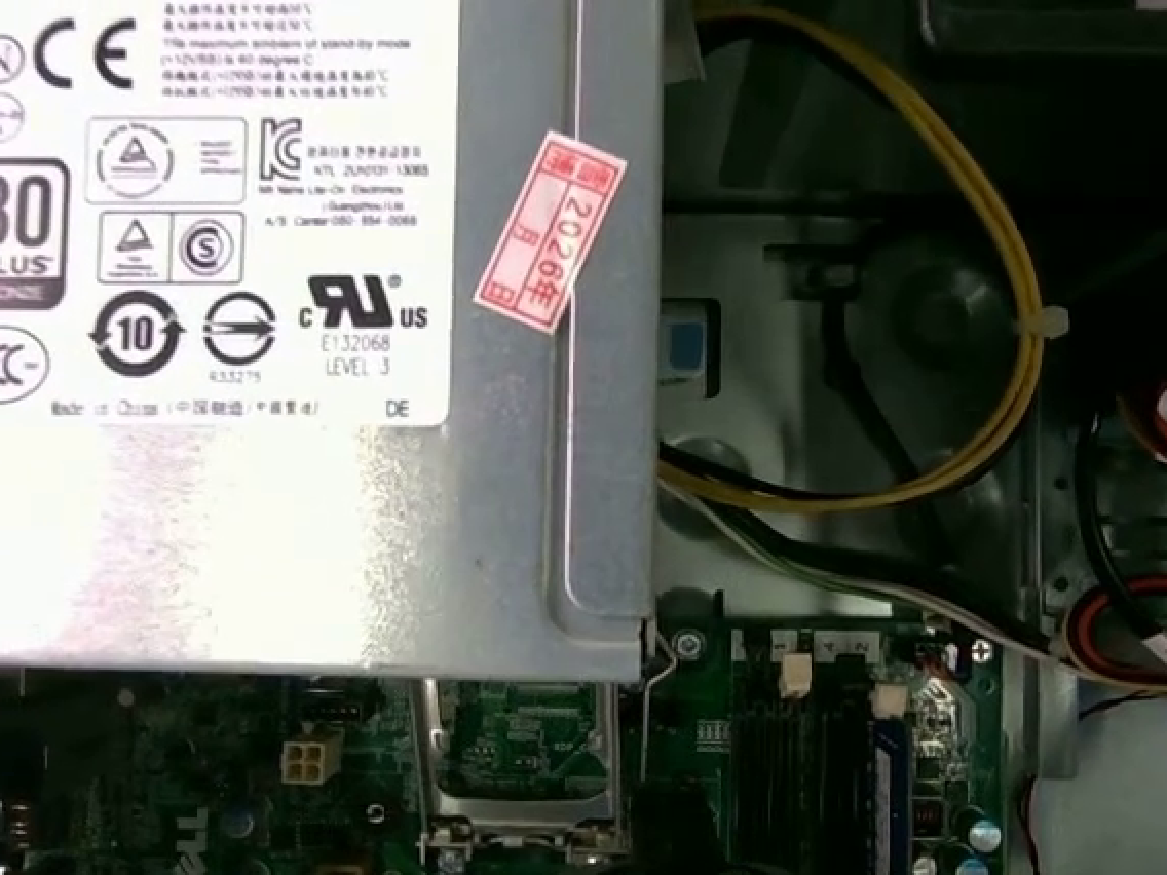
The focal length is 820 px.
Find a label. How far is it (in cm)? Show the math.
Location: (574, 179)
Edges: (513, 317), (588, 146)
Apparent size = sqrt((588 - 513)^2 + (317 - 146)^2) = 187 px
Physical size: about 1.5 cm
Depth = focal length * physical size / apparent size = 820 * 1.5 / 187 = 6.6 cm
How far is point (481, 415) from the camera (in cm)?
6.4
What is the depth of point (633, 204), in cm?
6.4
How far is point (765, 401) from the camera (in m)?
0.217
